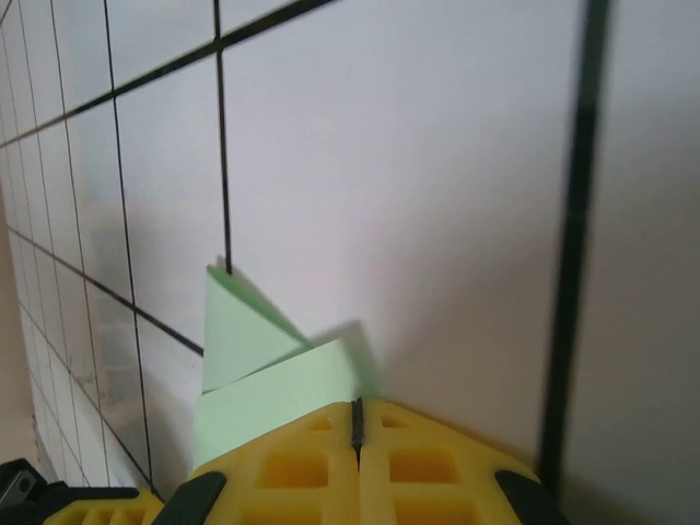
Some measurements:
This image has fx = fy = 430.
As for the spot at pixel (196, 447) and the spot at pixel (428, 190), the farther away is the spot at pixel (196, 447).
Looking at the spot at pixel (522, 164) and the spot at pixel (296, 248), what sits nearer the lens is the spot at pixel (522, 164).
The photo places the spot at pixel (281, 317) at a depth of 11.7 cm.
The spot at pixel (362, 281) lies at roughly 9.2 cm from the camera.
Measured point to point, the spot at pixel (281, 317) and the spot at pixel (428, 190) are 5.8 cm apart.
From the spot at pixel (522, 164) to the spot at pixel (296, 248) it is 5.9 cm.
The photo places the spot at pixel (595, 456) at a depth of 6.2 cm.
